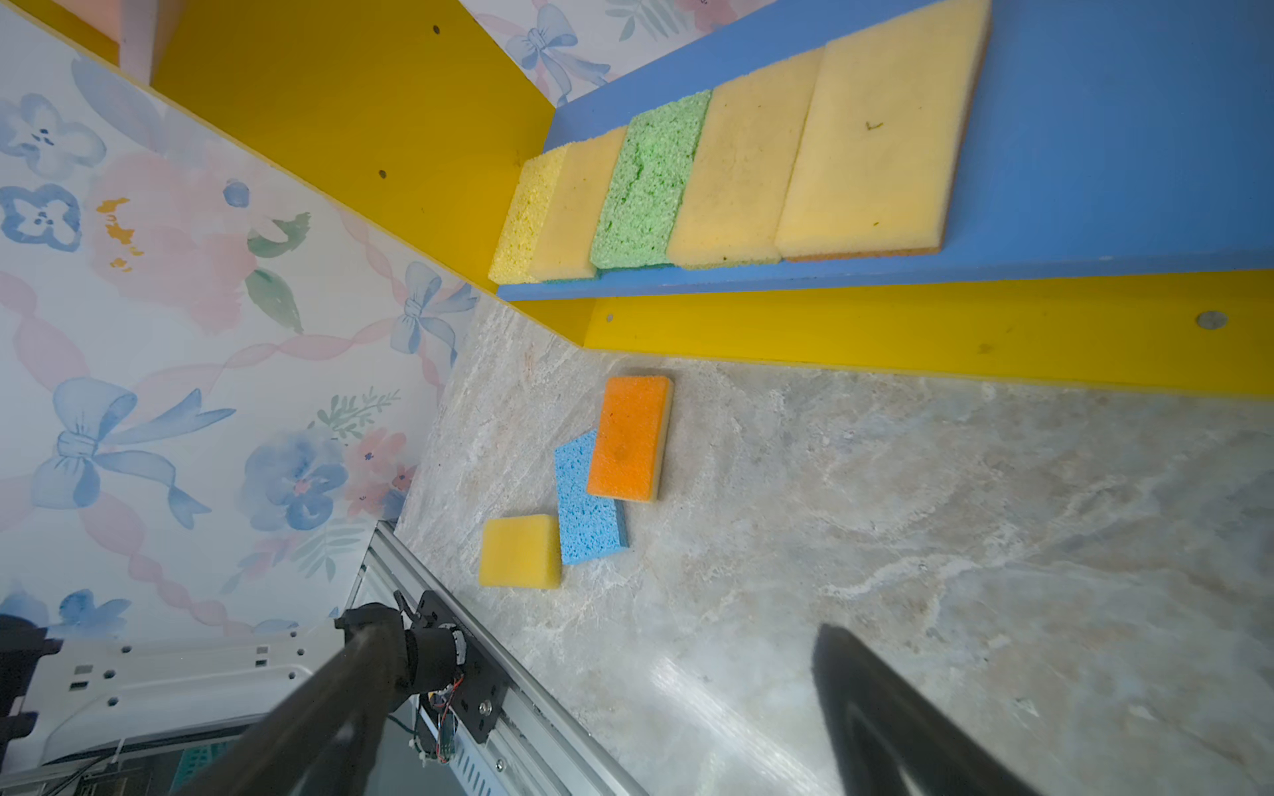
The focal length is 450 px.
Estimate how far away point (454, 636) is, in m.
0.537
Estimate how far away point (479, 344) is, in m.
0.719
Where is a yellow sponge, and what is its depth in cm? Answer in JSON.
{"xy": [519, 540], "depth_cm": 49.3}
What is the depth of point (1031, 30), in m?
0.201
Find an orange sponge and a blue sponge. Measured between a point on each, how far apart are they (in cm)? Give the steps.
Orange sponge: pixel (626, 468), depth ~ 42.2 cm
Blue sponge: pixel (590, 518), depth ~ 45.0 cm
Difference in the image plane ~ 6.1 cm
Depth difference = 45.0 - 42.2 = 2.8 cm
Distance = sqrt(difference in the image plane**2 + depth difference**2) = sqrt(6.1**2 + 2.8**2) = 6.7 cm
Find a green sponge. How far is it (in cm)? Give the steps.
Position in the image: (657, 156)
Edges: (626, 267), (668, 104)
Size in the image = sqrt((668 - 626)**2 + (267 - 104)**2) = 168 px
Physical size ~ 11.8 cm
Depth = focal length * physical size / size in the image = 450 * 11.8 / 168 = 31.6 cm
